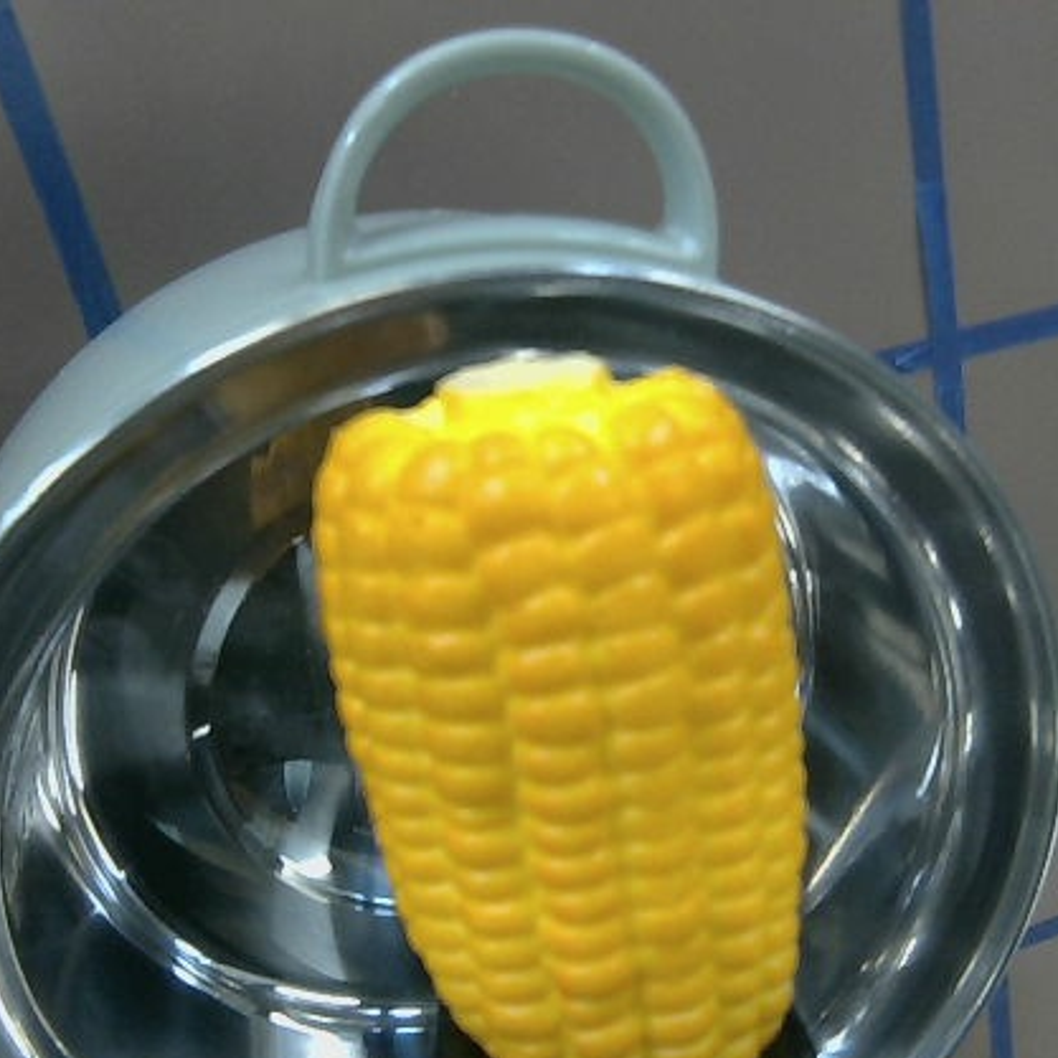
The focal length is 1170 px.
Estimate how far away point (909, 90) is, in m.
0.337
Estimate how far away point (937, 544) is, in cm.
23.3
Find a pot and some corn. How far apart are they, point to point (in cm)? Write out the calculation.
Pot: pixel (140, 886), depth ≈ 29.0 cm
Corn: pixel (551, 577), depth ≈ 10.6 cm
Offset across the image ≈ 12.1 cm
Depth offset = 29.0 - 10.6 = 18.4 cm
Straight-line distance = sqrt(offset across the image^2 + depth offset^2) = sqrt(12.1^2 + 18.4^2) = 22.0 cm
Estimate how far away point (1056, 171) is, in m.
0.357
